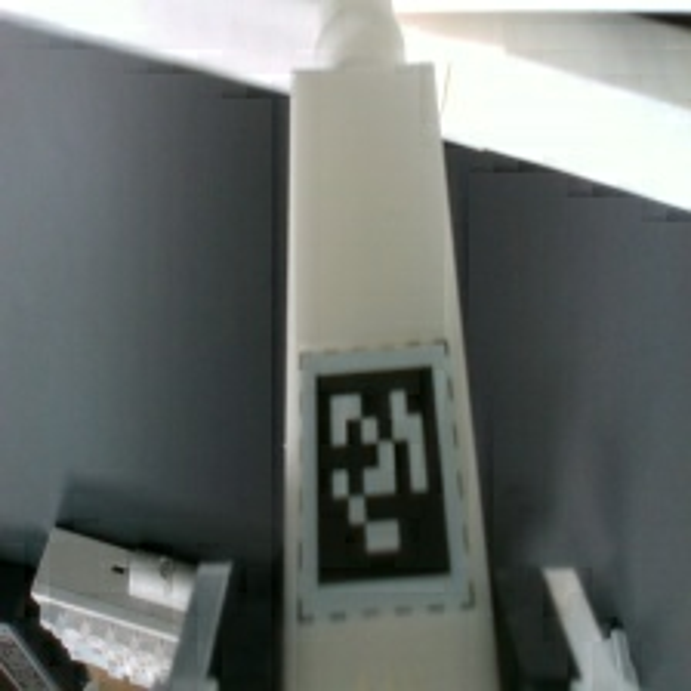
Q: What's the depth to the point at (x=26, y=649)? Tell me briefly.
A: The camera is separated from the point at (x=26, y=649) by 0.445 meters.
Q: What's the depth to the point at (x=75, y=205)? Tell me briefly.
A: The camera is separated from the point at (x=75, y=205) by 0.244 meters.
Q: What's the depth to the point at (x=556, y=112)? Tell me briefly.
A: The camera is separated from the point at (x=556, y=112) by 0.156 meters.
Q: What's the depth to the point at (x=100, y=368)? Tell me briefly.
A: The camera is separated from the point at (x=100, y=368) by 0.299 meters.
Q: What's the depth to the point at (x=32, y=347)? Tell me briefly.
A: The camera is separated from the point at (x=32, y=347) by 0.298 meters.
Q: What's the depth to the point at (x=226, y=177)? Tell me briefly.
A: The camera is separated from the point at (x=226, y=177) by 0.226 meters.
